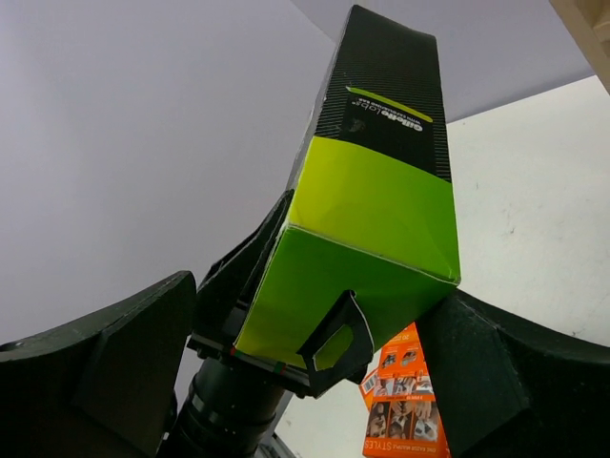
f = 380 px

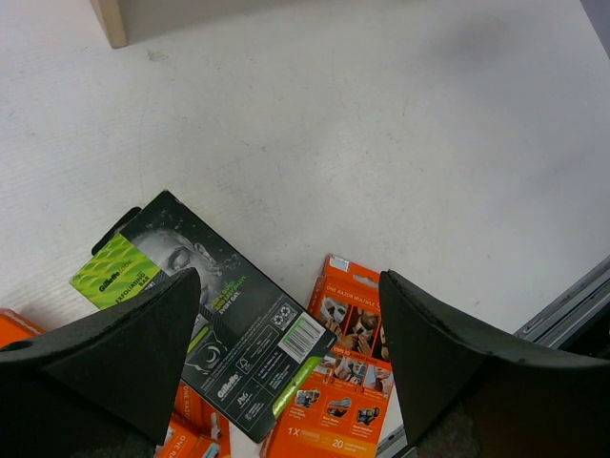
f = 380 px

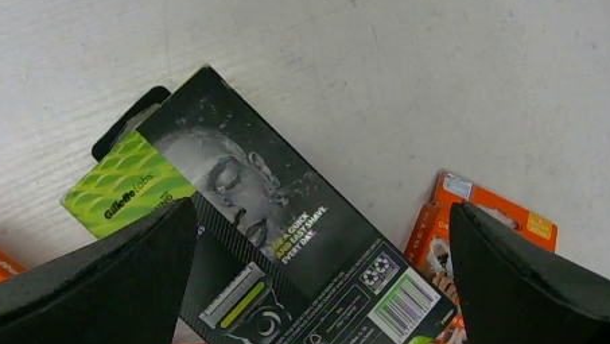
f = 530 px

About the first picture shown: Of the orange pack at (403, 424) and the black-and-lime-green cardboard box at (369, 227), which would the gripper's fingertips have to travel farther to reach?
the orange pack
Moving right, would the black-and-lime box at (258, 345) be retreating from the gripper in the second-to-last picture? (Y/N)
N
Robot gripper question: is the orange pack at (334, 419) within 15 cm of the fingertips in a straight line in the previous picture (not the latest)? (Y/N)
N
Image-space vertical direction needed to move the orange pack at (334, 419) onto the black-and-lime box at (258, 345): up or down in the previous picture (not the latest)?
up
